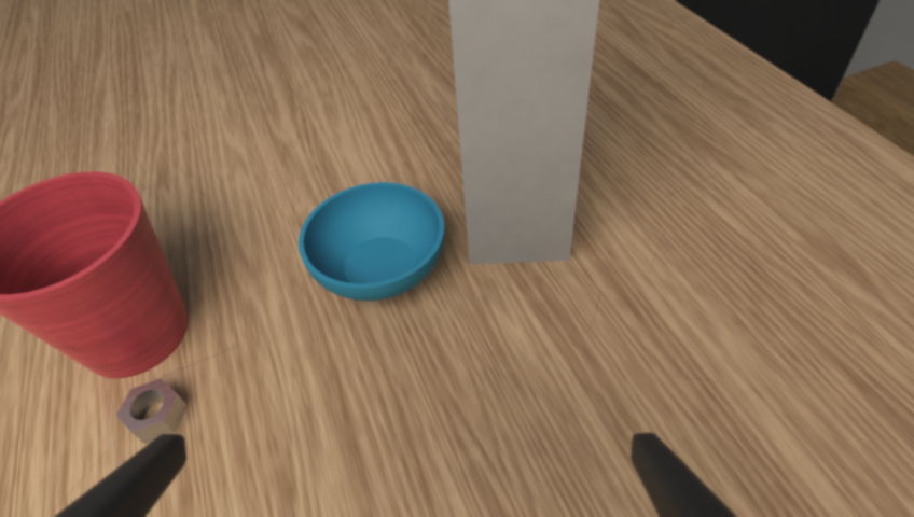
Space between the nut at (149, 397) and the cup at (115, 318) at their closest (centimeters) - 1.6 centimeters
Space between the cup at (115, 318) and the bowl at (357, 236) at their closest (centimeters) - 6.8 centimeters
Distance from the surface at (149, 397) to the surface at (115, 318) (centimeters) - 4.8 centimeters
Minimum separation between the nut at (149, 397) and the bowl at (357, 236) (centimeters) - 8.9 centimeters
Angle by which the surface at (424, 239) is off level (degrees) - 44 degrees
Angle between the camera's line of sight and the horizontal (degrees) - 48 degrees
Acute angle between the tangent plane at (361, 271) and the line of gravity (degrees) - 90 degrees
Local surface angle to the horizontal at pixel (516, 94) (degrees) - 90 degrees
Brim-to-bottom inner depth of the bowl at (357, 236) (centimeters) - 2.8 centimeters
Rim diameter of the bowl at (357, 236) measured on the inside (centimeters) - 7.8 centimeters
